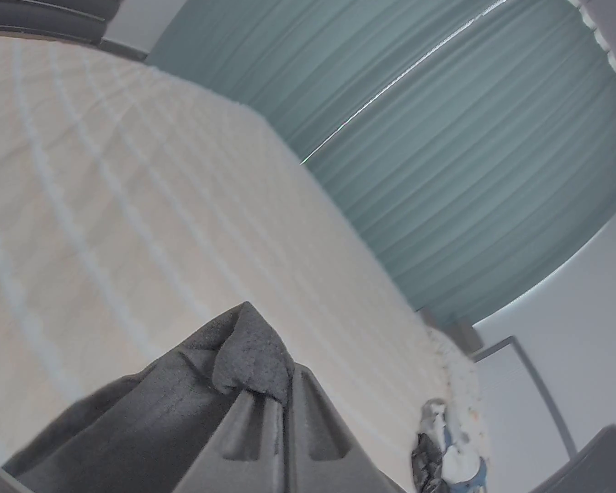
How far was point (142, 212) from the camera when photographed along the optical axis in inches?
9.77

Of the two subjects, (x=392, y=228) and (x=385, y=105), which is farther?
(x=392, y=228)

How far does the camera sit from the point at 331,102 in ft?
4.300

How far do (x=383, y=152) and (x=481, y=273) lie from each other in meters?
1.061

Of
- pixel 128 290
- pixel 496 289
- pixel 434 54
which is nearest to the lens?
pixel 128 290

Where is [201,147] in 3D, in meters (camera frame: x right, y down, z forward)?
(-0.228, -0.219, 0.462)

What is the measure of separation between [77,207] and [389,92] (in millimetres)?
1546

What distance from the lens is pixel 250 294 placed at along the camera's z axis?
33.2 cm

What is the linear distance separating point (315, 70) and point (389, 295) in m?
1.349

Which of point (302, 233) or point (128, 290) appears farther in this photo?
point (302, 233)

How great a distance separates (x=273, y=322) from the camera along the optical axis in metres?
0.339

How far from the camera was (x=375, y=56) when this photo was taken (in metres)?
1.162

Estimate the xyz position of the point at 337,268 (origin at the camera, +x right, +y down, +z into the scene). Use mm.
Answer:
(85, 63, 690)

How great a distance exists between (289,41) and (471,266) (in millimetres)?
1888

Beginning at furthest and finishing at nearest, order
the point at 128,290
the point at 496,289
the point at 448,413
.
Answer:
the point at 496,289 → the point at 448,413 → the point at 128,290

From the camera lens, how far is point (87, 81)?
0.840 feet

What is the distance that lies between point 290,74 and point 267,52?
0.760 ft

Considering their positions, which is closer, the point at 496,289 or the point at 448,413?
the point at 448,413

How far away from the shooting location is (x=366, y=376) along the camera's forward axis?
462 mm

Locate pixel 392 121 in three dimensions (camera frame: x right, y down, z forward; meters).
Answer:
(0.515, -0.733, 1.285)

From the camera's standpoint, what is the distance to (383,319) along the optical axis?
0.770m

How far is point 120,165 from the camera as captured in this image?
0.251 metres

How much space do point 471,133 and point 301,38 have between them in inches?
46.64
